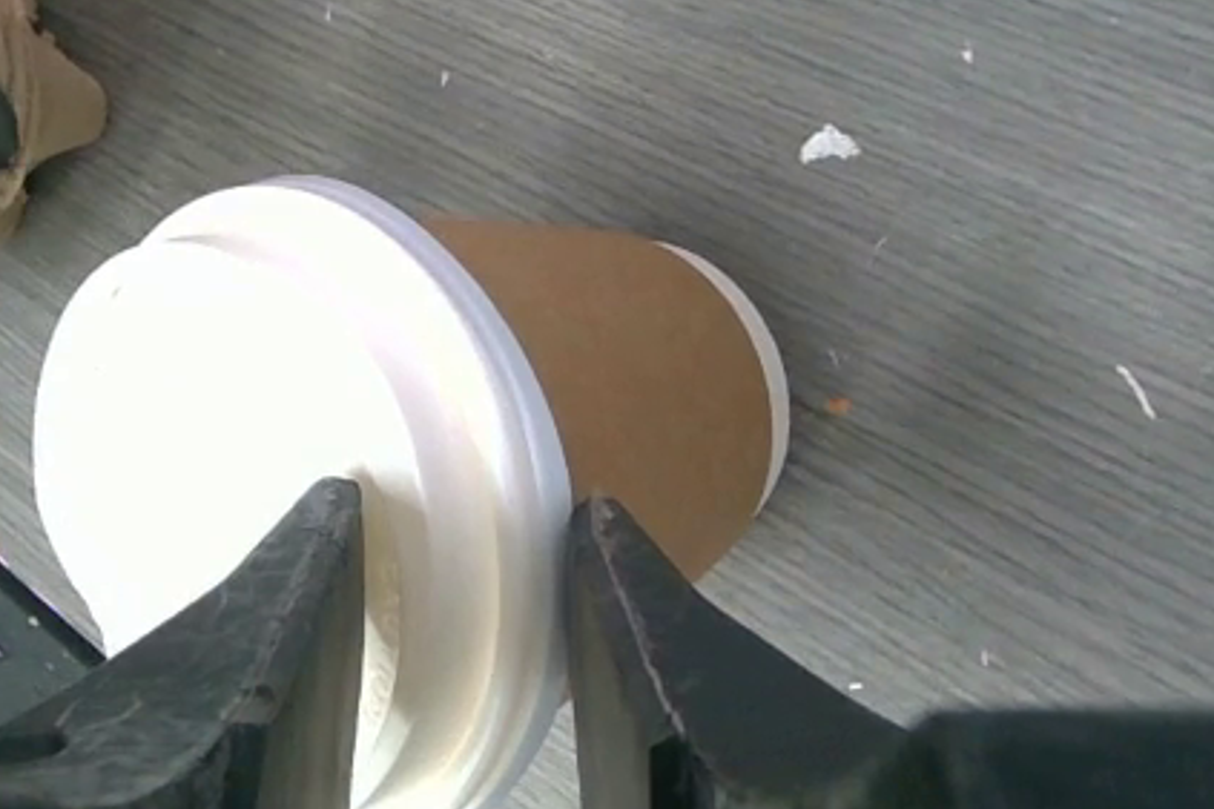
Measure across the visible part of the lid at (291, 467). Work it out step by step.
Actual span ≈ 7.9 cm
Opposite edges: (133, 250), (515, 774)
Apparent span = √((515 - 133)² + (774 - 250)²) = 648 px
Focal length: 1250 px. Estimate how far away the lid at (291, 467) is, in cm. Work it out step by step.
Depth = focal length × actual span / apparent span = 1250 × 7.9 / 648 = 15.2 cm
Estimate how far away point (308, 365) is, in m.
0.14
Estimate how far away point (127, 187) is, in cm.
31.0
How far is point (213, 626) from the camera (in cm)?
9.9
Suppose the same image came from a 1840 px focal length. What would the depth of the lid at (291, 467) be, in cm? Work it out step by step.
Depth = focal length × actual span / apparent span = 1840 × 7.9 / 648 = 22.4 cm
